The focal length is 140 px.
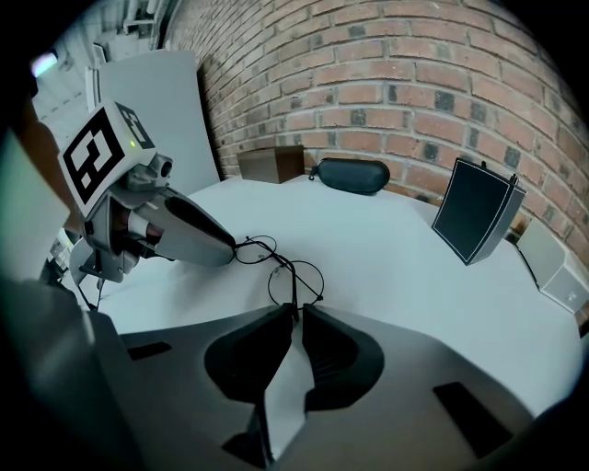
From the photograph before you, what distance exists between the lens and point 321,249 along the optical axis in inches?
6.77

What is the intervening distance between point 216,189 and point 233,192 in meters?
0.122

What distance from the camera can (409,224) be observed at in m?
0.194

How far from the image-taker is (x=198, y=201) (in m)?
0.369

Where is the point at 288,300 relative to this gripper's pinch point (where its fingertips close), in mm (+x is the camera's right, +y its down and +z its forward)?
(-1, 8, 18)

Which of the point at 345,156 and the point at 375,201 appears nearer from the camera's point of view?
the point at 375,201

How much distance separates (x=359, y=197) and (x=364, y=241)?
0.144 meters

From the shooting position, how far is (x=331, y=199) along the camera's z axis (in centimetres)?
27.8

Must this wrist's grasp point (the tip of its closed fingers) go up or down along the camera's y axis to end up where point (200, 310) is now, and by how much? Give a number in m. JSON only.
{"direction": "down", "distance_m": 0.025}

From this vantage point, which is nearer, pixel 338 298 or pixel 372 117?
pixel 338 298

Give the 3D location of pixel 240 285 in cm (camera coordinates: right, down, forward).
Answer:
(-6.2, 5.4, 14.2)

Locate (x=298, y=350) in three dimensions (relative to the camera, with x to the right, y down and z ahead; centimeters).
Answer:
(0.1, 9.9, 10.1)

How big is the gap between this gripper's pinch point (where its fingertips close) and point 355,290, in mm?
66

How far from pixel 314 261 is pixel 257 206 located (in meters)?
0.189

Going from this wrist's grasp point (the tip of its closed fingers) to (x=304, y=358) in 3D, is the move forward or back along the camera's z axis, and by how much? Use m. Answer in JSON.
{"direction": "back", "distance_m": 0.022}

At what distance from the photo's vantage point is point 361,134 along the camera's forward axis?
0.916 ft

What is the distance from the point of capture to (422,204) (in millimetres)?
243

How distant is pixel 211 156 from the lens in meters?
0.643

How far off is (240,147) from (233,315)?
0.719 meters

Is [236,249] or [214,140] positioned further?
[214,140]

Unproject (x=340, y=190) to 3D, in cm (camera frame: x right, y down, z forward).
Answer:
(10.2, -10.7, 30.9)

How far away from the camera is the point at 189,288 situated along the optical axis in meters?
0.141

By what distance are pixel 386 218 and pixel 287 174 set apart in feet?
0.974

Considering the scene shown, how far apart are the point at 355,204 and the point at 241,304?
249 mm

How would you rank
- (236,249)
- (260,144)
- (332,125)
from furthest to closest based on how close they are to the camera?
1. (260,144)
2. (332,125)
3. (236,249)

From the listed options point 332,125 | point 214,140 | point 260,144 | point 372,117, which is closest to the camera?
point 372,117

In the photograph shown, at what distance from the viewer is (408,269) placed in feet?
0.433
